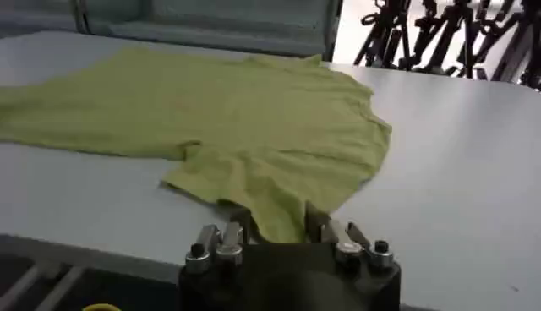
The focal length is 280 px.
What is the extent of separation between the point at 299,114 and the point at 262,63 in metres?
0.192

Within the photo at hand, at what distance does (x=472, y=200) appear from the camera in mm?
259

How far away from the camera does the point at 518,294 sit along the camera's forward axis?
0.185 m

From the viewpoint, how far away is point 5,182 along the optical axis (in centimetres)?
21.8

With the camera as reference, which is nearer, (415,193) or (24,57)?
(415,193)

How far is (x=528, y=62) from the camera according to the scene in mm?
1152

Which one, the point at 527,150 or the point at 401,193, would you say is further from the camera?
the point at 527,150

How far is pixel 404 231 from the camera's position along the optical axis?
218mm

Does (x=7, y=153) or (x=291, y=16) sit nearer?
(x=7, y=153)

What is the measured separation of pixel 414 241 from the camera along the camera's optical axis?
21.2 centimetres

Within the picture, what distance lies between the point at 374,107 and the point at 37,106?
42.2cm

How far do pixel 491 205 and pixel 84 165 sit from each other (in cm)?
36.9

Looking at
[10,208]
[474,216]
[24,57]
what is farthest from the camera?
[24,57]

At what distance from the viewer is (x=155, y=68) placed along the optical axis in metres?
0.434

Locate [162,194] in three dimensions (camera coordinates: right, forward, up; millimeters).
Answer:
(-90, 226, -27)

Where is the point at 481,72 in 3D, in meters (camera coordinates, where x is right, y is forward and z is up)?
(0.986, 1.316, 0.421)

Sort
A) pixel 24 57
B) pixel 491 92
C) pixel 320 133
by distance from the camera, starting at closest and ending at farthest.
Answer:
pixel 320 133
pixel 24 57
pixel 491 92

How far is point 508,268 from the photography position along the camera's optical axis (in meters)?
0.201

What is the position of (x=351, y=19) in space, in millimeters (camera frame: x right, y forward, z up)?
(387, 1391, 709)

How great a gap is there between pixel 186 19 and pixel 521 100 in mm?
1124

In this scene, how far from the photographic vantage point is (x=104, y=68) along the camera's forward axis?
1.374 ft

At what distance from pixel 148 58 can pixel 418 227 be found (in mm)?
466

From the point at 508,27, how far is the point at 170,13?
141.4 centimetres
